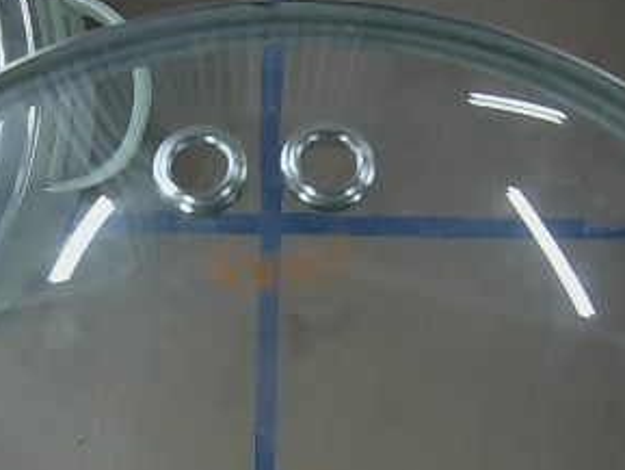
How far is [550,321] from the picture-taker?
1.607 ft

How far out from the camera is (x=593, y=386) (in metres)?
0.497

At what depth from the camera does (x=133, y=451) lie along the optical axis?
417mm

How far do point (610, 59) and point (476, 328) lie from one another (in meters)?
0.142

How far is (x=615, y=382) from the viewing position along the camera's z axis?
19.49 inches

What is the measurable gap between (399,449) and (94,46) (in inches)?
13.09

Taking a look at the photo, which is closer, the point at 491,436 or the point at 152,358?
the point at 152,358

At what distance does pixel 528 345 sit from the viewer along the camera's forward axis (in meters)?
0.492

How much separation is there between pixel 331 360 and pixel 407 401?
1.71 inches

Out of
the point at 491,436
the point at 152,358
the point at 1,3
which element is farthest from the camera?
the point at 491,436

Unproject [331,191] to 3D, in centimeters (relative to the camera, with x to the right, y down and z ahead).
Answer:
(0.5, -1.1, 25.0)

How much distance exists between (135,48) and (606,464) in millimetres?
378

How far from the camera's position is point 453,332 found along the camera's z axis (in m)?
0.484

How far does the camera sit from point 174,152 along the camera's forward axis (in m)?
0.234

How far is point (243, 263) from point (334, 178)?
0.178 m

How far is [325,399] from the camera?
48.5cm

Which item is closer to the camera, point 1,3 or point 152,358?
point 1,3

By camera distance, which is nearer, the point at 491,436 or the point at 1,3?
the point at 1,3

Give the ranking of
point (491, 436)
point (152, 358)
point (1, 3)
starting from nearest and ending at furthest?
point (1, 3) → point (152, 358) → point (491, 436)

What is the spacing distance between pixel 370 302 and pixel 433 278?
0.102 feet

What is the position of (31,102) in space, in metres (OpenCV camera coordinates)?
(-0.060, -0.028, 0.212)

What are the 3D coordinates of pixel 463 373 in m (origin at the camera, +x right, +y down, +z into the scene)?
(0.074, 0.068, 0.492)

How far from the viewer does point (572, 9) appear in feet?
1.606
